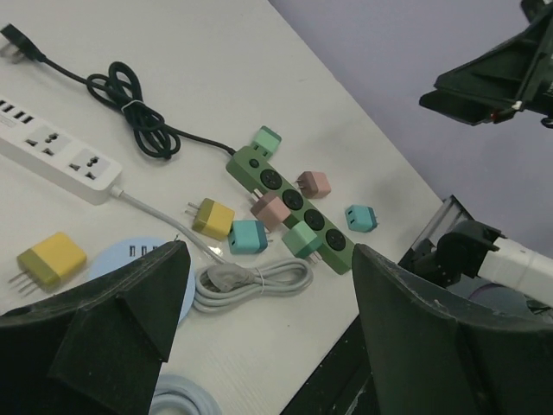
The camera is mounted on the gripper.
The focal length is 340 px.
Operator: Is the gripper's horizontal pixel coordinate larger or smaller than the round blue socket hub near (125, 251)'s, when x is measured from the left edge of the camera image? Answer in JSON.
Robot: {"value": "larger"}
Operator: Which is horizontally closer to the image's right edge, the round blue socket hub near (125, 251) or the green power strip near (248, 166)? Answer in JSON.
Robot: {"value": "the green power strip"}
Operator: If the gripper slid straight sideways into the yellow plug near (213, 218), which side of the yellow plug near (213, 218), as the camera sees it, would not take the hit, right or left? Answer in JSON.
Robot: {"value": "left"}
